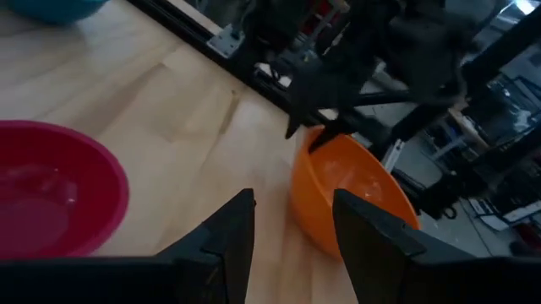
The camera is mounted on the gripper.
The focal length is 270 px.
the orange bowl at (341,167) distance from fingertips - 36.4 centimeters
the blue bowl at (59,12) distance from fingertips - 40.8 centimeters
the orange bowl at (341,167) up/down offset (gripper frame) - 12.1 centimeters down
